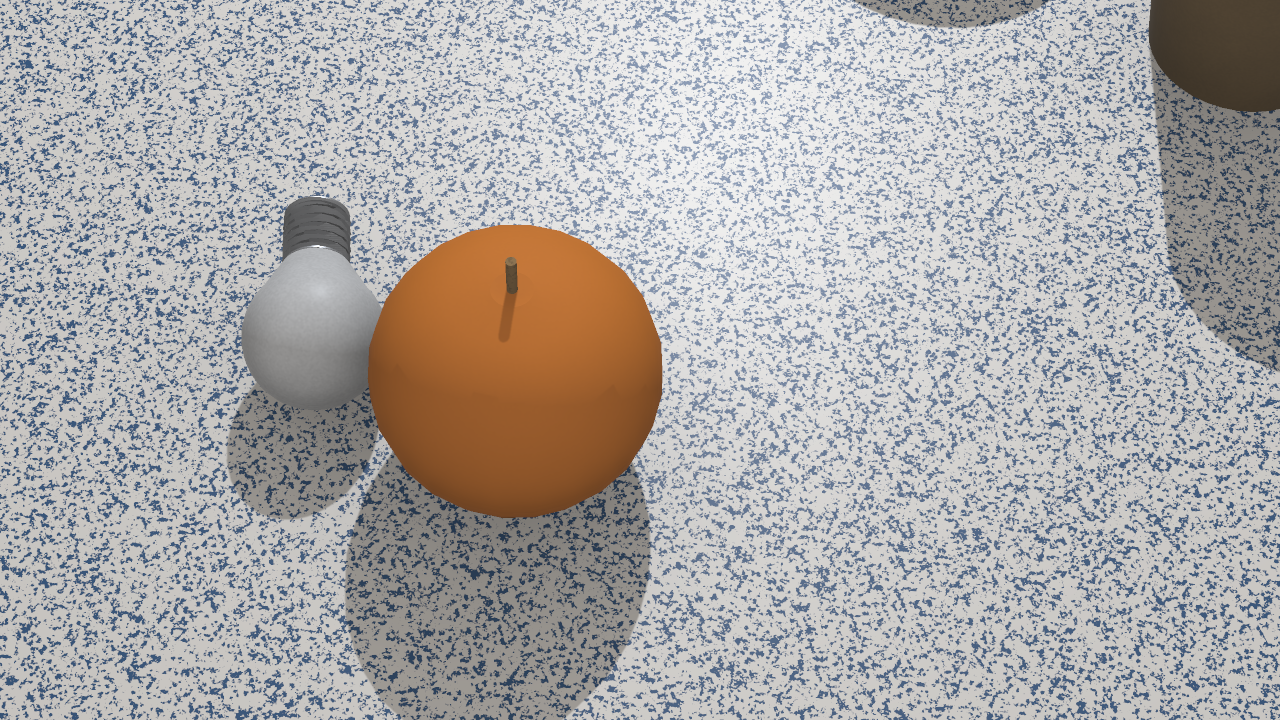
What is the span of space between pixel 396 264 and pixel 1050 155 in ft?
0.576

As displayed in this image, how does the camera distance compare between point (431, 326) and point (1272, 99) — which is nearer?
point (431, 326)

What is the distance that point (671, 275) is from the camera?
62.4 centimetres

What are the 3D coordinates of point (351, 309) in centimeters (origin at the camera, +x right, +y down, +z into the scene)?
(-6.8, -1.2, 57.7)

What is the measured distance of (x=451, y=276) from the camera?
0.546 m

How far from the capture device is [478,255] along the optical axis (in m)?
0.549

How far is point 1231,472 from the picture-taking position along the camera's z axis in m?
0.592

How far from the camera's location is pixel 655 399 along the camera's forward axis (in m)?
0.558

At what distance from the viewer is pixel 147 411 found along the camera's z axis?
59.7 centimetres

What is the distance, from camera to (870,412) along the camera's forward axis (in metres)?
0.600

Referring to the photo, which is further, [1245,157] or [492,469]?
[1245,157]

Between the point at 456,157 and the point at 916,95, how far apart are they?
0.412 ft

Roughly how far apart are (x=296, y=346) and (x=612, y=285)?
7.8 centimetres

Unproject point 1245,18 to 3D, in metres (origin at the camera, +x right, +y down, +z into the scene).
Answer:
(0.155, -0.087, 0.626)

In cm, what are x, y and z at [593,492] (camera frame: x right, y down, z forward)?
(-1.1, 3.0, 56.0)

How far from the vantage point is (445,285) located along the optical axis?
21.46 inches

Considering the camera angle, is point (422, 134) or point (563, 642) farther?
point (422, 134)

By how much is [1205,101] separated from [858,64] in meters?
0.094

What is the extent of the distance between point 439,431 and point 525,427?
20 millimetres

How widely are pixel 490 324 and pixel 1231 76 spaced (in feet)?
0.752

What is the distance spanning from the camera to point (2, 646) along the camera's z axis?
22.01 inches
